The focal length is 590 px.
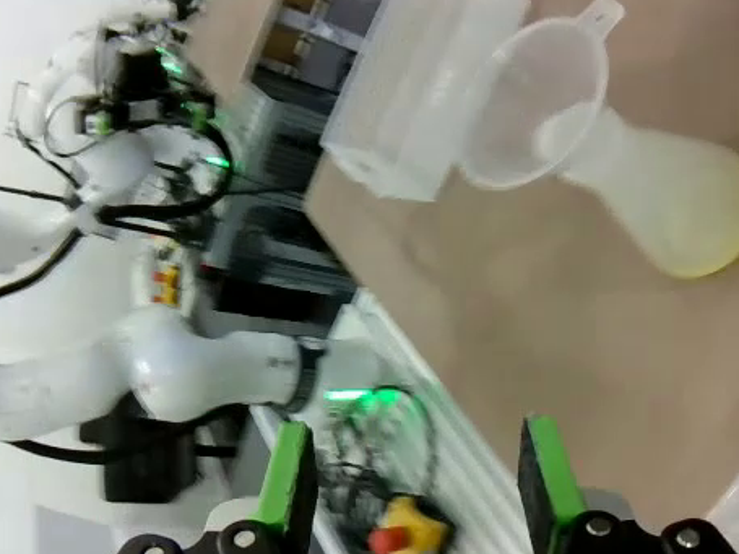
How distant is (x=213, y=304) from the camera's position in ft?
8.476

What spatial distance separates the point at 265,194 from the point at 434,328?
1352 mm

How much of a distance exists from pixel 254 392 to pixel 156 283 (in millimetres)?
1340

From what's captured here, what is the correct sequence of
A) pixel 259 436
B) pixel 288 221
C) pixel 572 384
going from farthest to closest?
1. pixel 288 221
2. pixel 259 436
3. pixel 572 384

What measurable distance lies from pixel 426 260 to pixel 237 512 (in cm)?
59.3

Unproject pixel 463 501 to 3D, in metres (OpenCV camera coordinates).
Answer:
(0.127, 0.304, 0.754)

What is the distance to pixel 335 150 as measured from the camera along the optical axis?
0.777 m

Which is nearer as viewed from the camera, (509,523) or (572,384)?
(572,384)

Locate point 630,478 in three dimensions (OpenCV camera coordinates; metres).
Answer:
(0.207, 0.159, 0.417)

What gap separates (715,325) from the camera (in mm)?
384

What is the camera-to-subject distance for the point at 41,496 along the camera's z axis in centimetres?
242.0

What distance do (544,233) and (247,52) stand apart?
128.3cm

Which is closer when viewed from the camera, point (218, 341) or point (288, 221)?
point (218, 341)

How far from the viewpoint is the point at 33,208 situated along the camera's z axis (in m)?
0.714

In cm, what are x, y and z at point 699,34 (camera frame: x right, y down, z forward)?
(28.1, -21.2, 42.3)

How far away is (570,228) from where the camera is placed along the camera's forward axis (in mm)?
520

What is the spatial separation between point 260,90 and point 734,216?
178.9cm

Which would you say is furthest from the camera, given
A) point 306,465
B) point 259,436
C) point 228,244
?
point 228,244

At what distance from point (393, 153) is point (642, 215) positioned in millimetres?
492

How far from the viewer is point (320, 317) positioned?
2707mm

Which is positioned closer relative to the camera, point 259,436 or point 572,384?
point 572,384

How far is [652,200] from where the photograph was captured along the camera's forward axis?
33.1 centimetres

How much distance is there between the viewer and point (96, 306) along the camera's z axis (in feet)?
11.864
